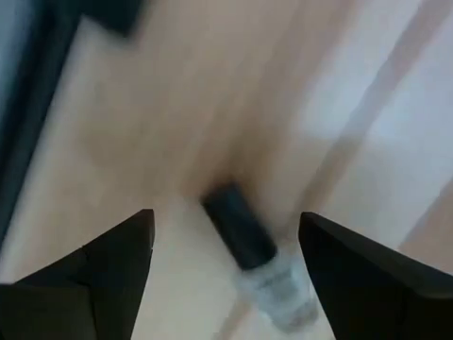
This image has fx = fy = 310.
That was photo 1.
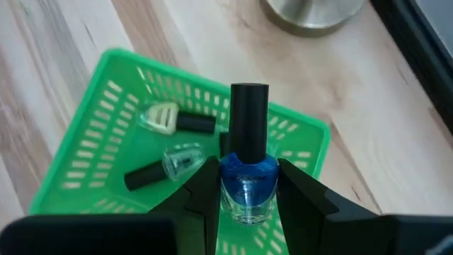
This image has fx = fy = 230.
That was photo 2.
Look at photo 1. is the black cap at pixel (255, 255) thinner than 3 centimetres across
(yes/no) Yes
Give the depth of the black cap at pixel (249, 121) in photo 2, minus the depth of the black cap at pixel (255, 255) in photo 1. -4.2 centimetres
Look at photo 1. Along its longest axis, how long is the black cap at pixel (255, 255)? About 3.8 centimetres
